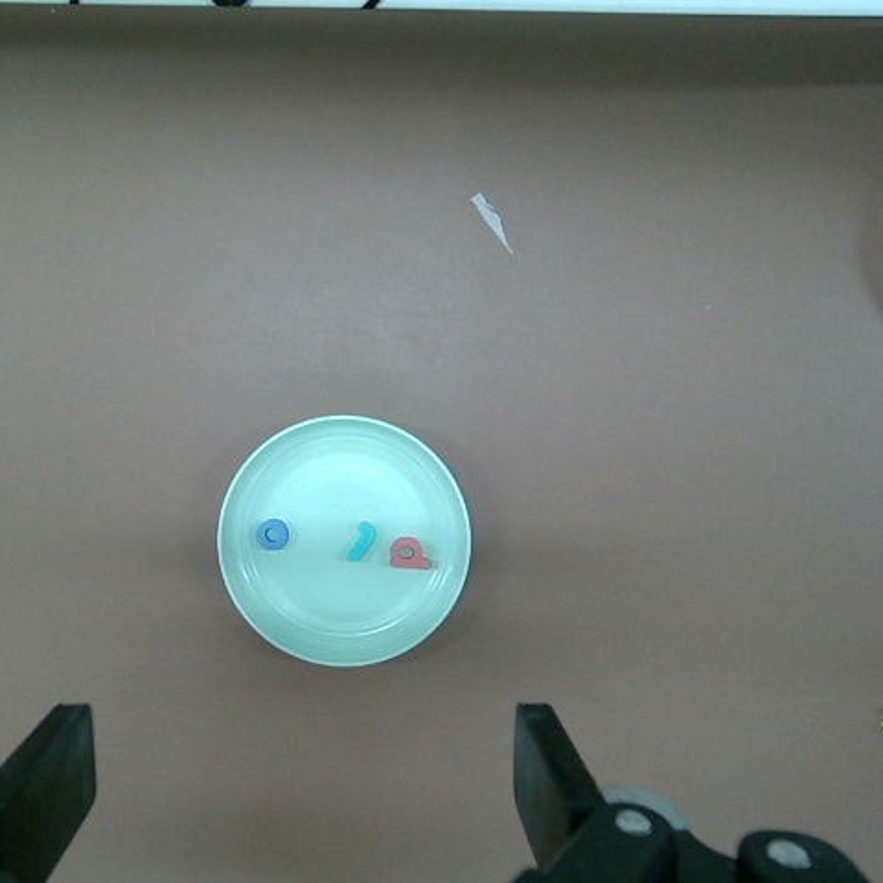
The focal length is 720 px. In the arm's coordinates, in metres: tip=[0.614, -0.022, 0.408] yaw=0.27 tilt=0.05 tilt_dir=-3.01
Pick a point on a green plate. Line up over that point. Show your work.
Green plate: pixel (343, 519)
Where the gripper would land: (363, 485)
Offset right in the picture: about -0.017 m
Offset up in the picture: about -0.027 m
Picture right, in the arm's axes = (cos(yaw), sin(yaw)) = (cos(0.27), sin(0.27)) = (0.964, 0.267)
Picture up, in the arm's axes = (-sin(yaw), cos(yaw)) = (-0.267, 0.964)
Move = offset right * picture right + offset up * picture up = -0.017 * (0.964, 0.267) + (-0.027) * (-0.267, 0.964) = (-0.009, -0.031) m
Target = tip + move = (0.614, -0.022) + (-0.009, -0.031) = (0.605, -0.053) m
Length of the move = sqrt((-0.009)^2 + (-0.031)^2) = 0.032 m
Lined up to begin with (within 0.02 m)? 0.032 >= 0.02, so no
